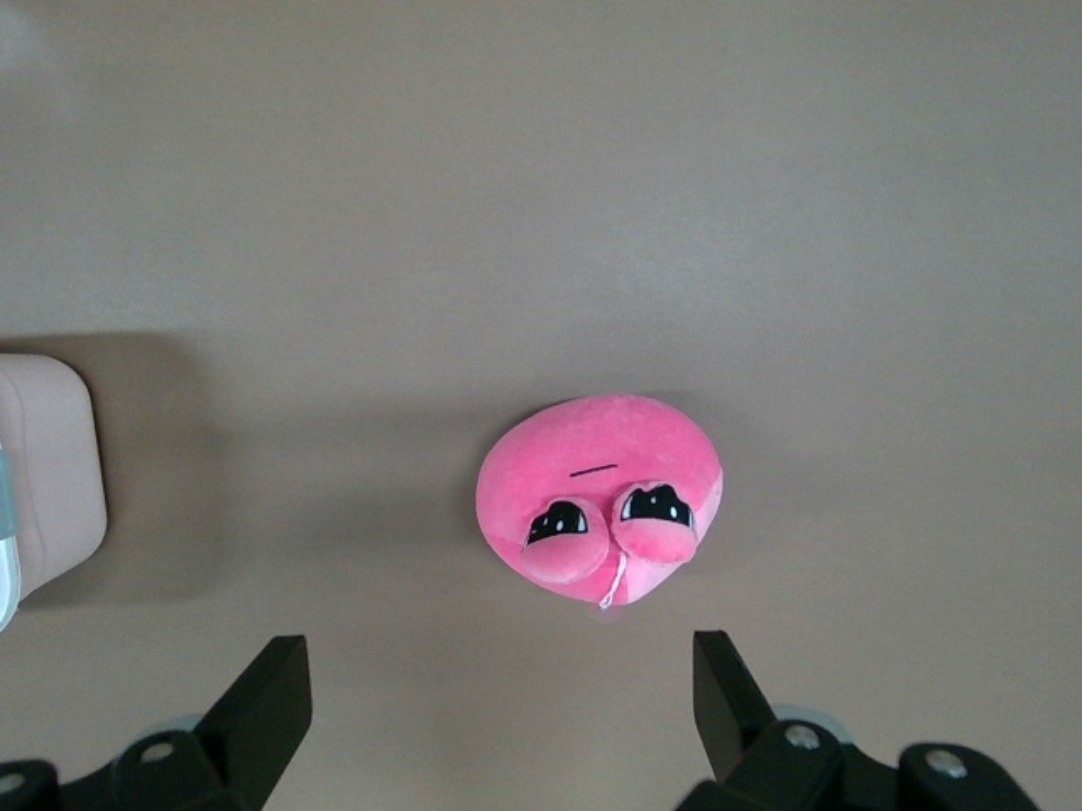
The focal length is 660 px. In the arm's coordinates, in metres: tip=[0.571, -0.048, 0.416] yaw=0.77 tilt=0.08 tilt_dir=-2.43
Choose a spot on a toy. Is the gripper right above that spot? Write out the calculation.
Toy: pixel (599, 494)
Spot straight below the gripper: (558, 443)
Error right in the image ≈ 0.029 m
Error up in the image ≈ -0.031 m
Image right, in the arm's axes = (cos(yaw), sin(yaw)) = (cos(0.77), sin(0.77)) = (0.718, 0.696)
Image up, in the arm's axes = (-sin(yaw), cos(yaw)) = (-0.696, 0.718)
Move = error right * image right + error up * image up = 0.029 * (0.718, 0.696) + (-0.031) * (-0.696, 0.718) = (0.042, -0.002) m
Target = tip + move = (0.571, -0.048) + (0.042, -0.002) = (0.613, -0.050) m
Distance to move = sqrt(0.042^2 + (-0.002)^2) = 0.042 m
Lined up (within 0.02 m)? 0.042 >= 0.02, so no
